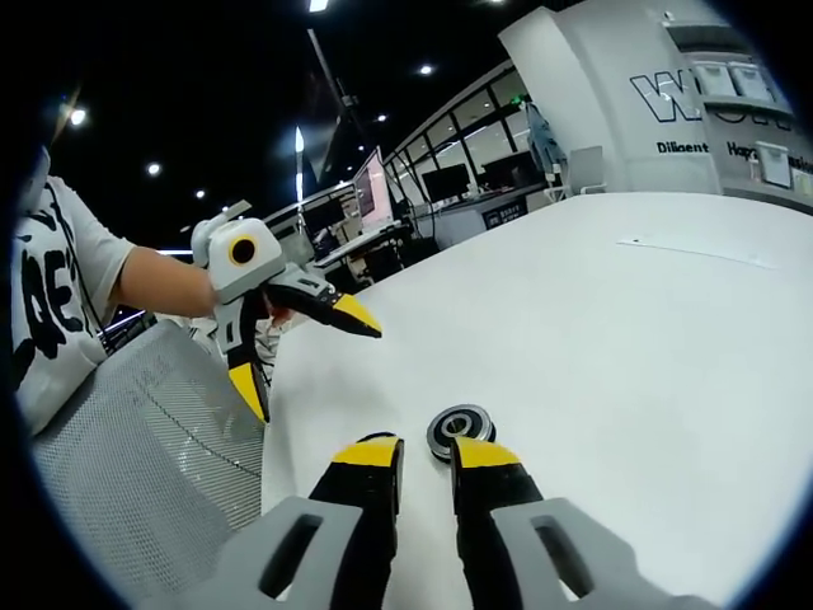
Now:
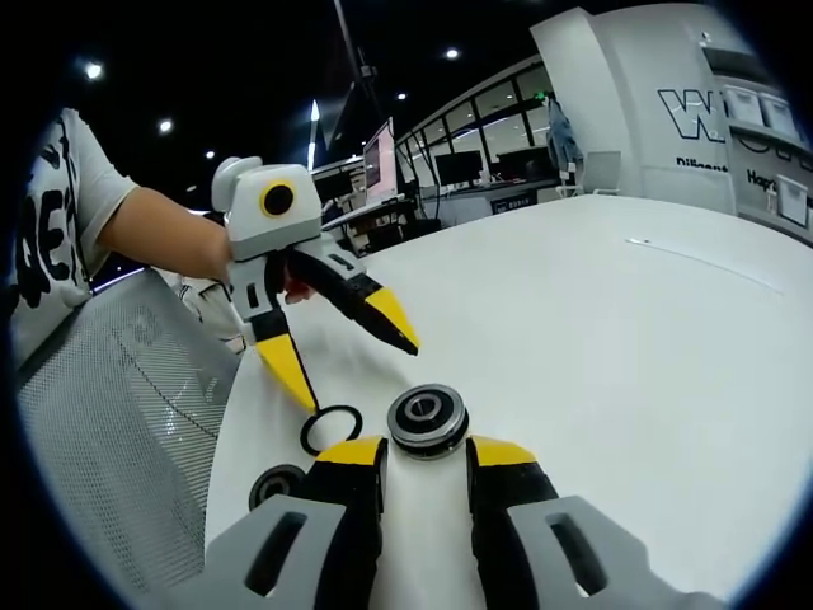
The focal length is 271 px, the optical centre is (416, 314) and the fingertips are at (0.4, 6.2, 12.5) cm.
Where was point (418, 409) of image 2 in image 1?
[452, 427]
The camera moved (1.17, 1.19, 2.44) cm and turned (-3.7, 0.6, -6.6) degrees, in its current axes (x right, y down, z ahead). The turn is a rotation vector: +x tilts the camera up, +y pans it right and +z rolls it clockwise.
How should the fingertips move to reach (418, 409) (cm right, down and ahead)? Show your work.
In image 1: (452, 427)
Lens distortion: too large to triangulate
Estimated depth ≈ 13.7 cm
Right of the camera ≈ 0.1 cm
Down from the camera ≈ 5.1 cm
Offset = (right, down, depth) - fingertips = (0.1, 5.1, 13.7) - (0.4, 6.2, 12.5) = (-0.3, -1.1, 1.2) cm
Would the fingertips close on that exact spot? maybe
